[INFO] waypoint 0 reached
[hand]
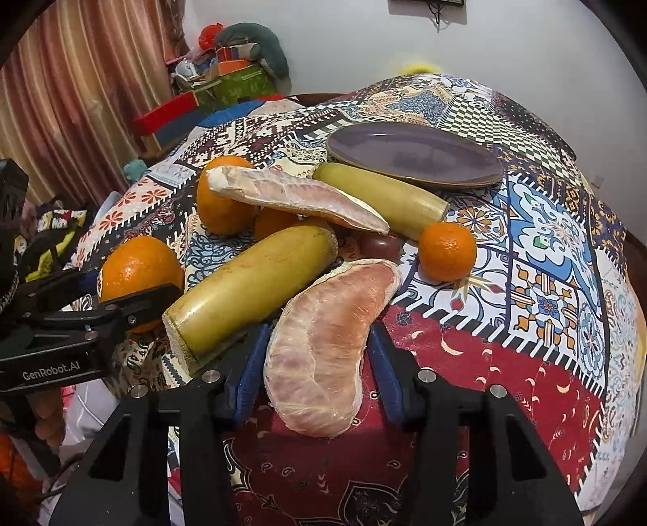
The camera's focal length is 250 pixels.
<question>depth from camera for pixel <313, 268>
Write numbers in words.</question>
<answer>fourteen centimetres</answer>
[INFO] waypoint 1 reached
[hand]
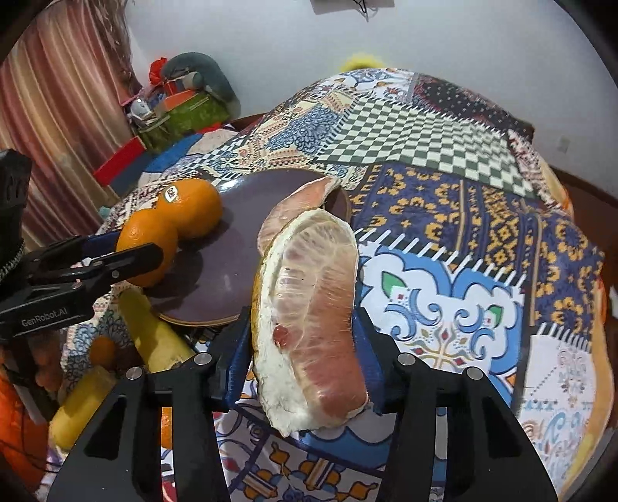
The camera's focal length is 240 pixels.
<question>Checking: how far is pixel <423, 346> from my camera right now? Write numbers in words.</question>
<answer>eleven centimetres</answer>
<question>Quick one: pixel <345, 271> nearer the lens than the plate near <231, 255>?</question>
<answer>yes</answer>
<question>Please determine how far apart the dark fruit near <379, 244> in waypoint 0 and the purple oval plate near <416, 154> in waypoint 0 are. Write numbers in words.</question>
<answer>sixteen centimetres</answer>
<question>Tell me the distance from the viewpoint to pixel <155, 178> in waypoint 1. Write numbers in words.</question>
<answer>seventy-nine centimetres</answer>
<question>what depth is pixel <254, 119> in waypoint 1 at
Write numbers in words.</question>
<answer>eighty-one centimetres</answer>
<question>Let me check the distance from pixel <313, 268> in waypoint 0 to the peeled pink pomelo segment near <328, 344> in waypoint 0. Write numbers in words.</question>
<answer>five centimetres</answer>
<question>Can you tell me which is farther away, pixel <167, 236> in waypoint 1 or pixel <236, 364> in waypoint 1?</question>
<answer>pixel <167, 236> in waypoint 1</answer>
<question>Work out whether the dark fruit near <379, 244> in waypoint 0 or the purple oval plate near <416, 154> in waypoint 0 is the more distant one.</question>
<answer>the purple oval plate</answer>
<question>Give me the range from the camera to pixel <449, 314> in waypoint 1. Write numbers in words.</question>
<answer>eleven centimetres</answer>
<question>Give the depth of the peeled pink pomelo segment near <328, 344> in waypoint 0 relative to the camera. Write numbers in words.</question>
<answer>eleven centimetres</answer>
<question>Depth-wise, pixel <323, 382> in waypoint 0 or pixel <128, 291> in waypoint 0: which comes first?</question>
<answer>pixel <323, 382> in waypoint 0</answer>
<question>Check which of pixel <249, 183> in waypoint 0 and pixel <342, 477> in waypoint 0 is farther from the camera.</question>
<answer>pixel <249, 183> in waypoint 0</answer>
